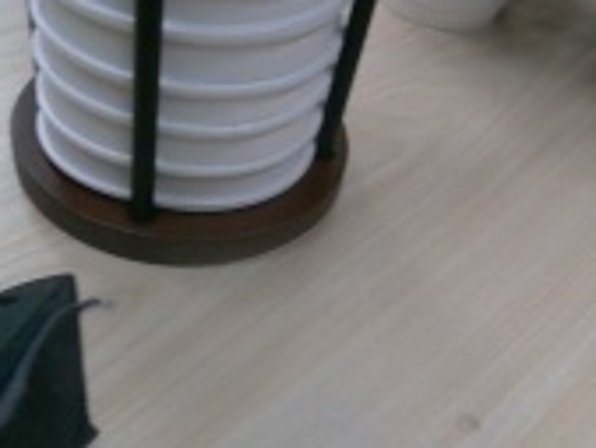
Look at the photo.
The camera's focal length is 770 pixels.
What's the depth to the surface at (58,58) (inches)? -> 7.8 inches
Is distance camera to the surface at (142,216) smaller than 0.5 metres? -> yes
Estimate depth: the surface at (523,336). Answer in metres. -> 0.220 metres
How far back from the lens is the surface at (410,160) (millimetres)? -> 273 millimetres
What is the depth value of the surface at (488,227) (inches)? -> 10.0 inches
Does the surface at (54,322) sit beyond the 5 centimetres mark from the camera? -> yes
